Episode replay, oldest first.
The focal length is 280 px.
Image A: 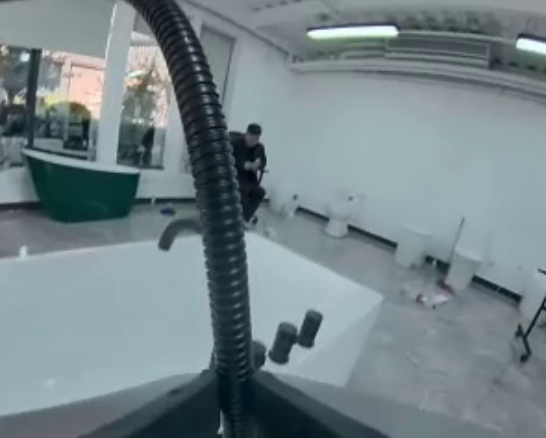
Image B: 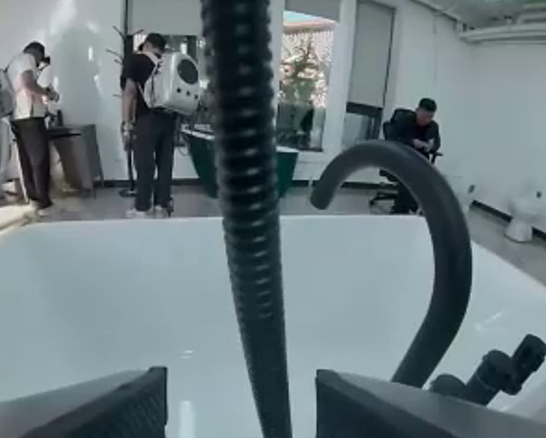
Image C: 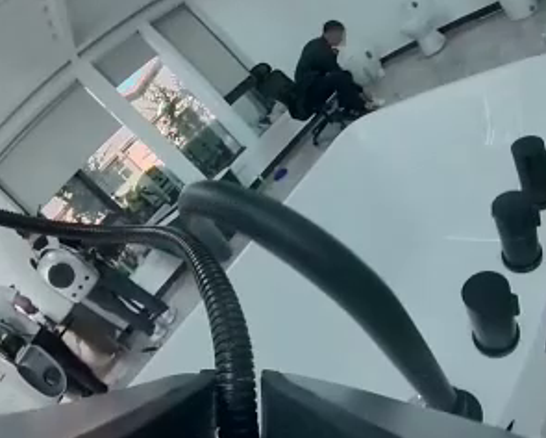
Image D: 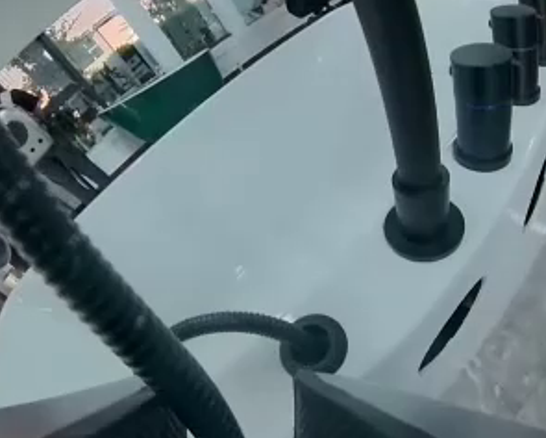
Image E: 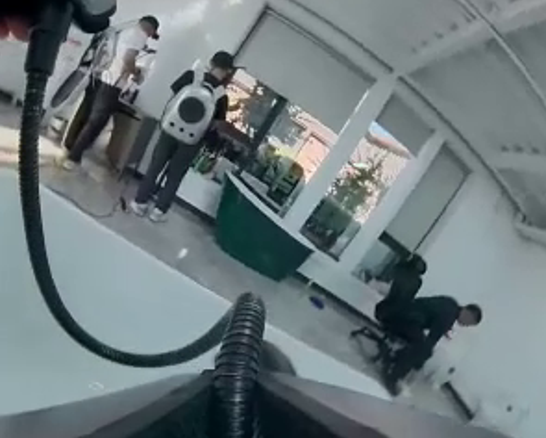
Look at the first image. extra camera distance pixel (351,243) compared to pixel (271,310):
2.60 meters
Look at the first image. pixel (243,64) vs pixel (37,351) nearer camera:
pixel (37,351)
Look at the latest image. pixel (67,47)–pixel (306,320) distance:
4.01 meters
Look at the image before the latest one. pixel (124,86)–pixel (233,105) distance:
2.84 meters
